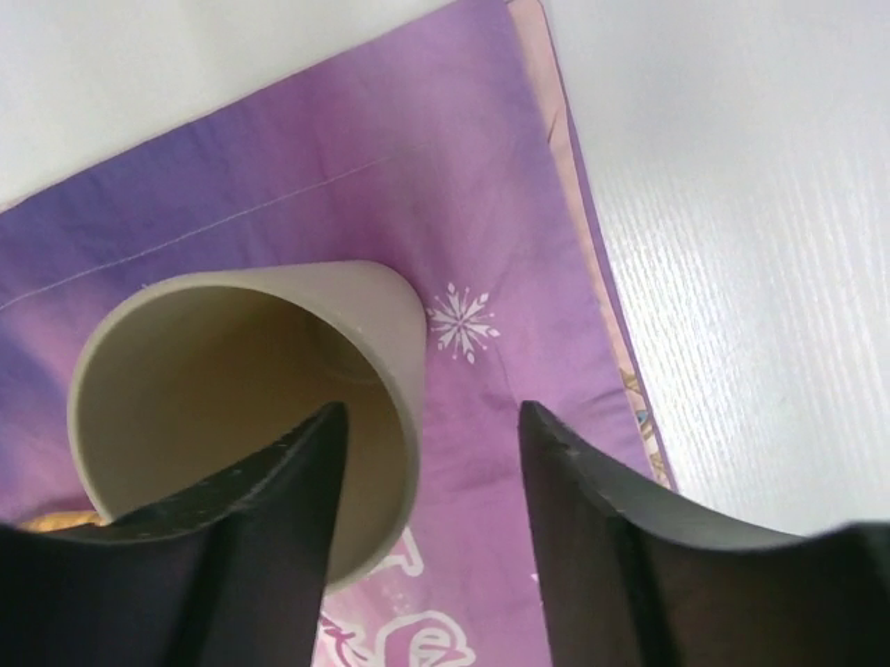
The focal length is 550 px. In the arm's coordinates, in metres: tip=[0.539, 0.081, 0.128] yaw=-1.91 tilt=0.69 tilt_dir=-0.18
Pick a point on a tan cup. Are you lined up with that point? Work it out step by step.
Tan cup: at (209, 364)
Going straight down, the gripper lands at: (461, 340)
Error right in the picture ≈ -0.077 m
Error up in the picture ≈ 0.005 m (measured parallel to the ground, though from here the point appears below the landing spot)
Picture right, in the arm's axes = (cos(yaw), sin(yaw)) = (cos(-1.91), sin(-1.91)) = (-0.333, -0.943)
Picture up, in the arm's axes = (-sin(yaw), cos(yaw)) = (0.943, -0.333)
Move = error right × picture right + error up × picture up = -0.077 × (-0.333, -0.943) + 0.005 × (0.943, -0.333) = (0.030, 0.071) m
New position = tip + move = (0.539, 0.081) + (0.030, 0.071) = (0.569, 0.152) m
Length of the move = √(0.030² + 0.071²) = 0.077 m
Lined up (within 0.02 m)? 0.077 ≥ 0.02, so no
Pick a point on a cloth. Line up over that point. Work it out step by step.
Cloth: at (399, 153)
Going straight down, the gripper lands at: (461, 340)
Error right in the picture ≈ -0.027 m
Error up in the picture ≈ 0.080 m
Picture right, in the arm's axes = (cos(yaw), sin(yaw)) = (cos(-1.91), sin(-1.91)) = (-0.333, -0.943)
Picture up, in the arm's axes = (-sin(yaw), cos(yaw)) = (0.943, -0.333)
Move = error right × picture right + error up × picture up = -0.027 × (-0.333, -0.943) + 0.080 × (0.943, -0.333) = (0.084, -0.001) m
New position = tip + move = (0.539, 0.081) + (0.084, -0.001) = (0.623, 0.080) m
Length of the move = √(0.084² + (-0.001)²) = 0.084 m
Already lined up (within 0.02 m)? 0.084 ≥ 0.02, so no
